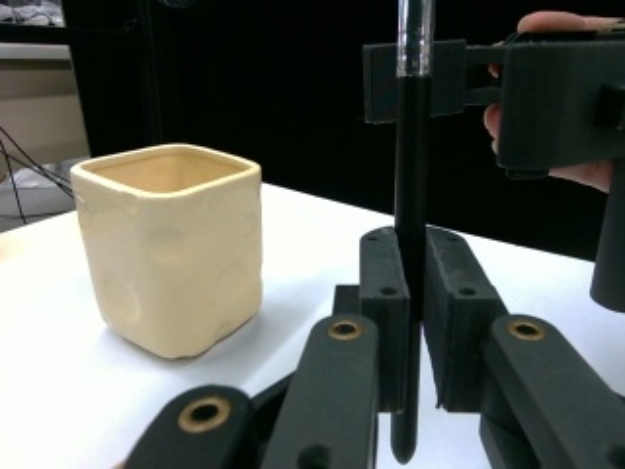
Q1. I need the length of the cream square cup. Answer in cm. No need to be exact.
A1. Roughly 13 cm.

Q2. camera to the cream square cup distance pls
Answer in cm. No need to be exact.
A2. Looks like 21 cm.

